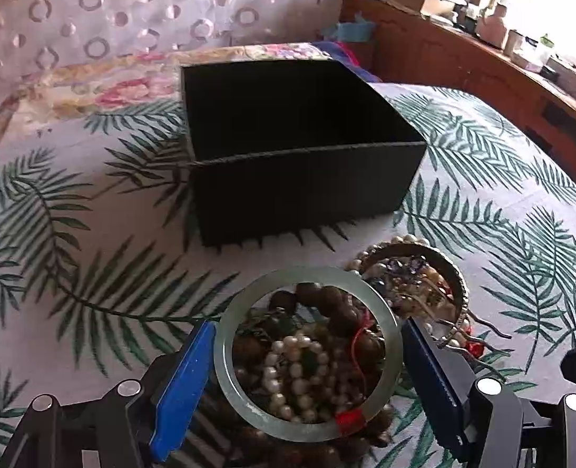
Prompt: Estimate the extra distance from the camera to pixel (166, 267) compared with pixel (443, 418). Reply in plain English.
Response: It's 3.7 inches deeper.

Prompt: Report the depth value at pixel (221, 107). Reply in plain English.
Response: About 8.9 inches from the camera.

Prompt: Estimate, in the real 3D scene, the distance from pixel (347, 256) to pixel (530, 263). Reply in plain English.
Response: They're about 5.7 inches apart.

Prompt: Please tell me the depth of pixel (235, 41) as seen from the camera. Reply in plain English.
Response: Depth: 70.3 inches.

Prompt: Compute the depth difference, pixel (347, 256) minus pixel (316, 394). Reply in plain English.
Response: 2.5 inches.

Prompt: In this picture, how far from the camera is pixel (530, 263)? Reply in plain English.
Response: 7.4 inches, roughly.

